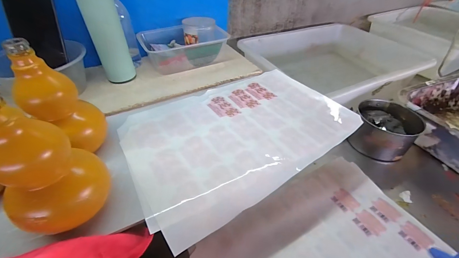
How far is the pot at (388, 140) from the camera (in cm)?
54.0
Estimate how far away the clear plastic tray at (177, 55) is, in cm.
57.2
